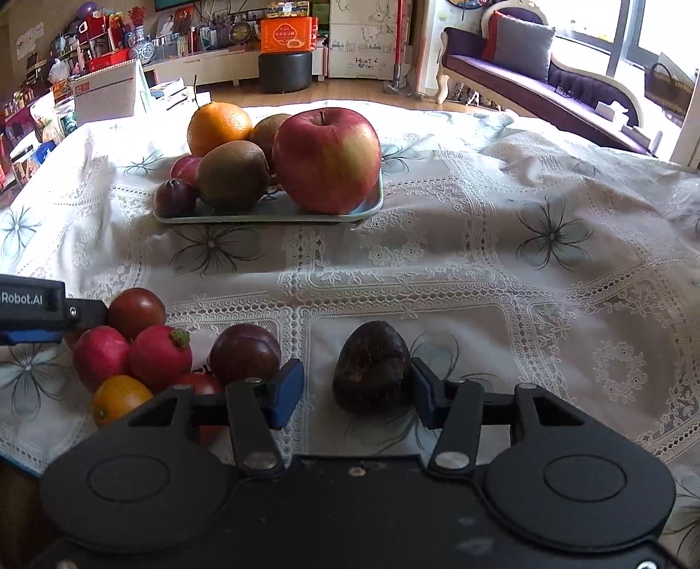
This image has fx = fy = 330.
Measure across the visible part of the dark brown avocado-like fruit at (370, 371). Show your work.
Real size ≈ 4.2 cm
Endpoints: (369, 414), (373, 320)
Size in the image = √((373 − 369)² + (414 − 320)²) = 94 px
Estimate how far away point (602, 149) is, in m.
0.393
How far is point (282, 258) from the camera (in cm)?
22.6
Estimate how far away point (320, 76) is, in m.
2.216
